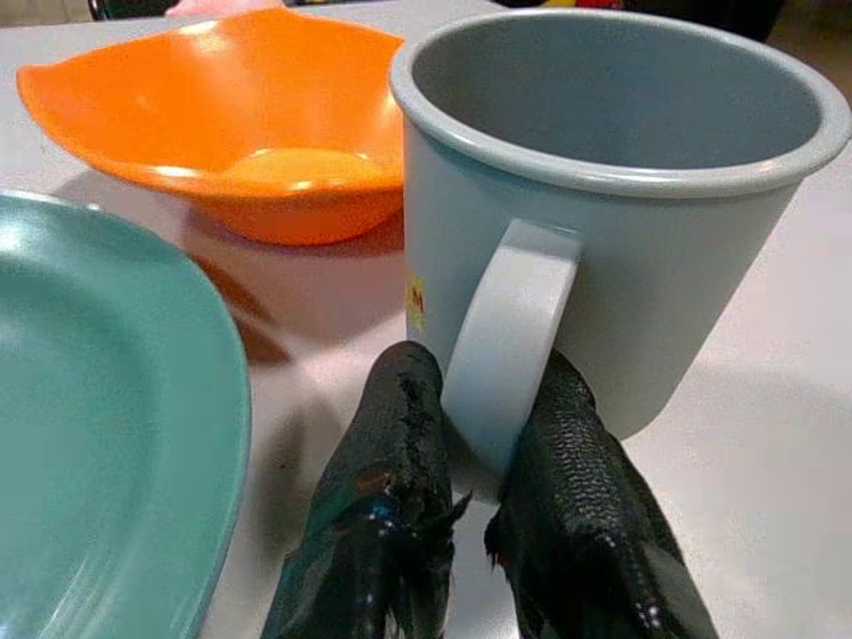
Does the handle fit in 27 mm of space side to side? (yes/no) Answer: Yes.
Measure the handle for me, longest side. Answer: Approximately 34 mm.
